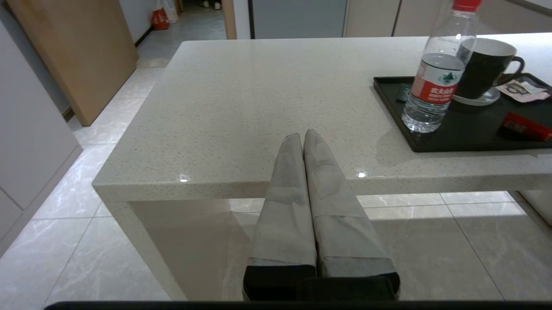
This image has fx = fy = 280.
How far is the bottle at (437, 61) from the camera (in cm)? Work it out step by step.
True size ~ 6.3 cm
Edges: (422, 56), (463, 71)
Size in pixels = sqrt((463 - 422)**2 + (71 - 56)**2) = 44 px
Depth = focal length * true size / size in pixels = 280 * 6.3 / 44 = 40.1 cm
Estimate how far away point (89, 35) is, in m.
2.203
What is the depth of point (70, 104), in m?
2.015
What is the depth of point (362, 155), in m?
0.467
